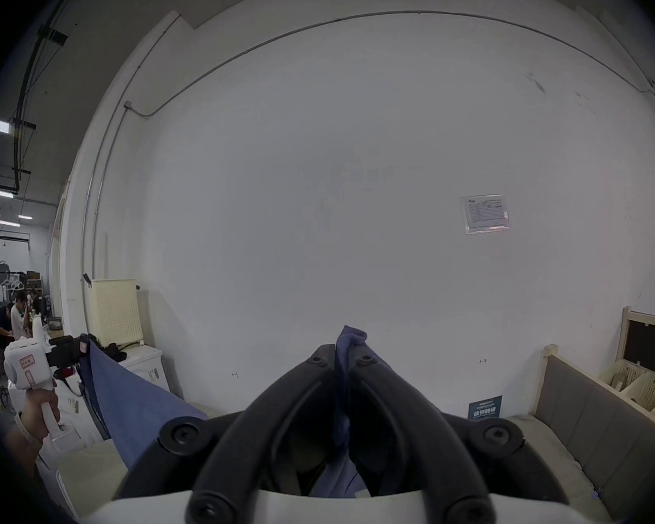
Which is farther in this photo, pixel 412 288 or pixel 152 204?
pixel 152 204

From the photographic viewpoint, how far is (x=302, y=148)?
98.6 cm

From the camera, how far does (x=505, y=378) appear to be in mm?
673

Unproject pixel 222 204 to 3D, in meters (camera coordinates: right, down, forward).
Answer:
(-0.598, -0.321, 1.115)

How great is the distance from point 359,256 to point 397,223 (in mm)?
207

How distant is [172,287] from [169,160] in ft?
3.271

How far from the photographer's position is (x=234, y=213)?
1.084 meters

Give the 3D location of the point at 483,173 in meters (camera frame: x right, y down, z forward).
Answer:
(0.688, -0.390, 0.745)

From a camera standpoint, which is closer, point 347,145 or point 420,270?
point 420,270

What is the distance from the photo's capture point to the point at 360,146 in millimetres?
906

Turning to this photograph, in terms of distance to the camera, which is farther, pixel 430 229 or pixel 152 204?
pixel 152 204

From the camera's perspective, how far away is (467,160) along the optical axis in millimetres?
767

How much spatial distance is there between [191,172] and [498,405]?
2.222 m

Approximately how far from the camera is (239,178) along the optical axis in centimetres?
108.7

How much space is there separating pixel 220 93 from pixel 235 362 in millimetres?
1860

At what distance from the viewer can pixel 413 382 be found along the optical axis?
80.2 centimetres

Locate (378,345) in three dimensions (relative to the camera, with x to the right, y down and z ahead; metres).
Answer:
(0.211, 0.353, 0.855)

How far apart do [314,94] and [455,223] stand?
1.009m

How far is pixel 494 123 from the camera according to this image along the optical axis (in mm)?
715

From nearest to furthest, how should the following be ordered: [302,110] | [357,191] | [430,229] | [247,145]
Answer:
[430,229], [357,191], [302,110], [247,145]

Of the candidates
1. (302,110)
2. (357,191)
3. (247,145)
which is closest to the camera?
(357,191)

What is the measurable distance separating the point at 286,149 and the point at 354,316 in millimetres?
875

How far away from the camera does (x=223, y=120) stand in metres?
1.165
